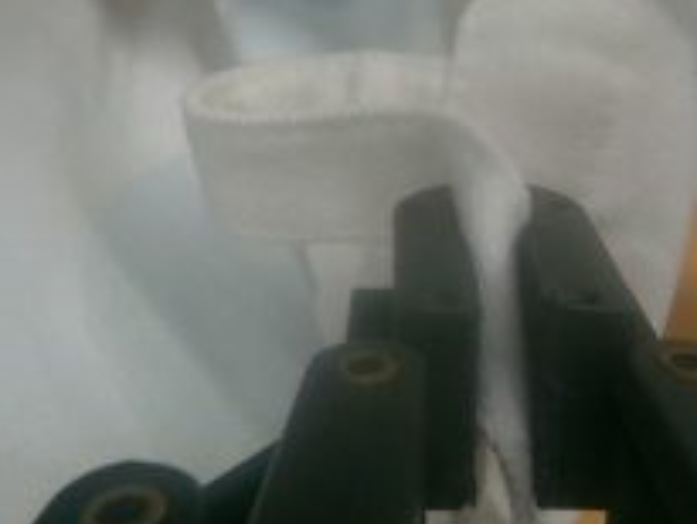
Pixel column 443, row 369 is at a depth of 79 mm.
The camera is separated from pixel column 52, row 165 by 179 mm.
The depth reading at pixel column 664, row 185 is 130 mm.
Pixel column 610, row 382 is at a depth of 76 mm.
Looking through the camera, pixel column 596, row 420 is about 77 mm away.
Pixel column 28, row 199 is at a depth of 177 mm.
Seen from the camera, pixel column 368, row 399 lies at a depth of 68 mm.
